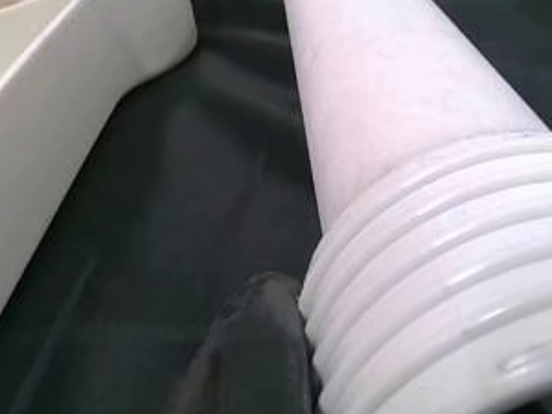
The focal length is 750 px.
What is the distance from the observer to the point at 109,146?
258 millimetres

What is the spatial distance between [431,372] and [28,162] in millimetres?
162

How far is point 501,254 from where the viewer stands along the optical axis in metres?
0.06

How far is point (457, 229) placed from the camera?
0.07 m

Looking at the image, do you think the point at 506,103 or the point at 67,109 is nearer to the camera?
the point at 506,103

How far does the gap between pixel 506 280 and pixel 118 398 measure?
11.2 cm

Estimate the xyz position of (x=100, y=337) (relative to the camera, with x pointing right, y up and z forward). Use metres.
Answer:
(-0.041, -0.031, 0.173)

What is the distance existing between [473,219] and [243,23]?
26.9 centimetres

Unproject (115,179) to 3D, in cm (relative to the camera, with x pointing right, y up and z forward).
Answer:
(-5.2, 0.9, 23.6)

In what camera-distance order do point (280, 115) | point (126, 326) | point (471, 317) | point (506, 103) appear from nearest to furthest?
point (471, 317), point (506, 103), point (126, 326), point (280, 115)

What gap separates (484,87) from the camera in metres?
0.12

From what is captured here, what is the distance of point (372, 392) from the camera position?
0.06m

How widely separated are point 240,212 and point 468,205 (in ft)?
0.45

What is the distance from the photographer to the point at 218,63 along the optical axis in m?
0.30

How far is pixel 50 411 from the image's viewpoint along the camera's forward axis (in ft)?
0.51

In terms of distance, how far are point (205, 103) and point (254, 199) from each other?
7.5 centimetres

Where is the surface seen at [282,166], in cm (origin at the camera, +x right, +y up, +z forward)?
(0.2, 1.2, 22.1)

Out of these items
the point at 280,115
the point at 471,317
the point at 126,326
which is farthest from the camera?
the point at 280,115

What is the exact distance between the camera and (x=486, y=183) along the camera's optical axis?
2.78 inches

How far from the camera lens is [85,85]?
24.3 centimetres

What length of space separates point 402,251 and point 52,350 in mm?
124

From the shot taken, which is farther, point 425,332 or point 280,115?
point 280,115
